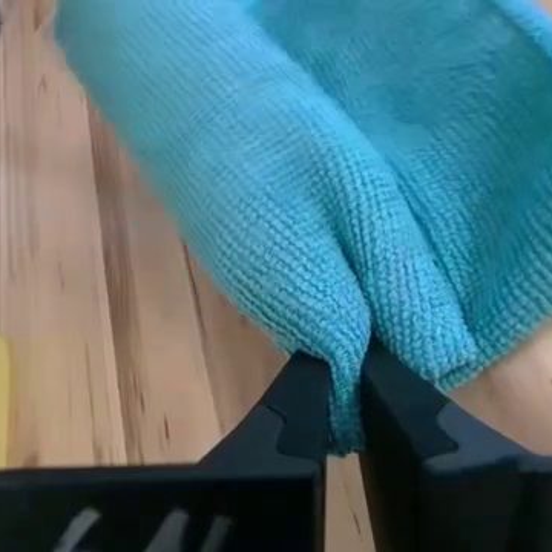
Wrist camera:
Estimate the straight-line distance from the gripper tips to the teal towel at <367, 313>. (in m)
Close to 0.013 m.

